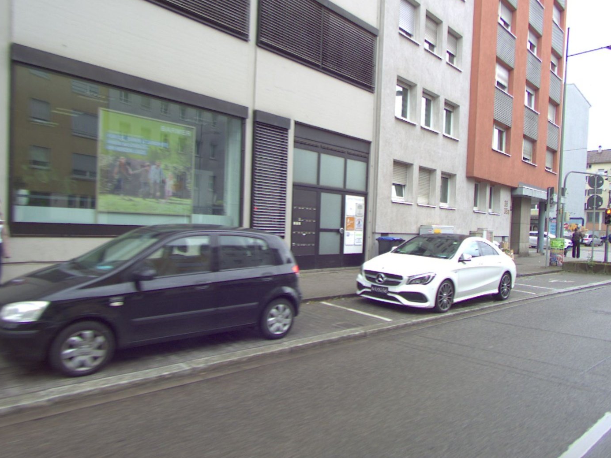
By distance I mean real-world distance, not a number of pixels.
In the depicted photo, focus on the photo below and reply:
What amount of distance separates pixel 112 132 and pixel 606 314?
10.2 m

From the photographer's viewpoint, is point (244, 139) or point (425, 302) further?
point (244, 139)

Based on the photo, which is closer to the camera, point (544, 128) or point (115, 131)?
point (115, 131)

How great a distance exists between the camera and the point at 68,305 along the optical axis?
415 centimetres

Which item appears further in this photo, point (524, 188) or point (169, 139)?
point (524, 188)

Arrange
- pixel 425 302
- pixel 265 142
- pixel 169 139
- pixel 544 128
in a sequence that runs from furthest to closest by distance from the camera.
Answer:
pixel 544 128 > pixel 265 142 > pixel 169 139 > pixel 425 302

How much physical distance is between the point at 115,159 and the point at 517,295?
31.4ft

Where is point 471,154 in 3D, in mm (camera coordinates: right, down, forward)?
(7028, -3021, 18777)

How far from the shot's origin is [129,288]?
14.8 feet

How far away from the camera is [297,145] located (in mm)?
11952

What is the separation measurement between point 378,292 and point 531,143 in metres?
19.7

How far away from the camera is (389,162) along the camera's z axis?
14.7 metres

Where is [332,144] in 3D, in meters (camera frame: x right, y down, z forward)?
(0.80, -2.39, 12.99)

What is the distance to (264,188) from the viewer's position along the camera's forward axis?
1145 cm

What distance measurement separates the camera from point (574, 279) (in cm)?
1475

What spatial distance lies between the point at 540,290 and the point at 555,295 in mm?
515

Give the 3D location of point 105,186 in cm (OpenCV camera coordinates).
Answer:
(-388, -79, 843)

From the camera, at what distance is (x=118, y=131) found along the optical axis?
28.1ft

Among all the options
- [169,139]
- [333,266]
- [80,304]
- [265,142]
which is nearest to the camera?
[80,304]

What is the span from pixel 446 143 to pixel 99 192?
13.4 metres

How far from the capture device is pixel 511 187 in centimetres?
2236

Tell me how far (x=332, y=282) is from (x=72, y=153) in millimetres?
9151

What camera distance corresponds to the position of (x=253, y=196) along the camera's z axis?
10.7 meters
